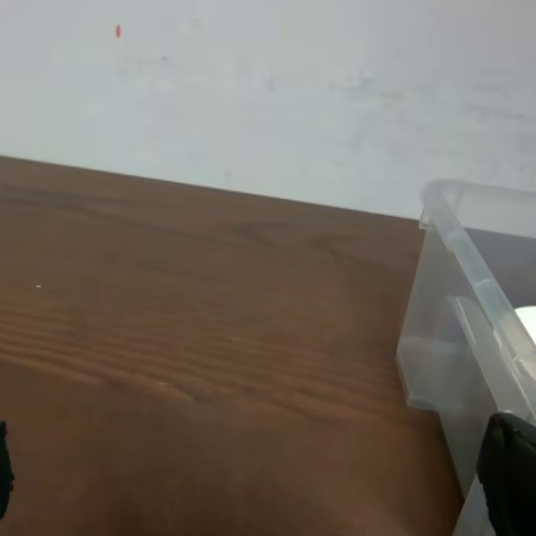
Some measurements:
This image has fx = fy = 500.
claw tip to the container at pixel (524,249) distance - 34 cm
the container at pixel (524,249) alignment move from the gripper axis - right by 21 cm, then down by 7 cm
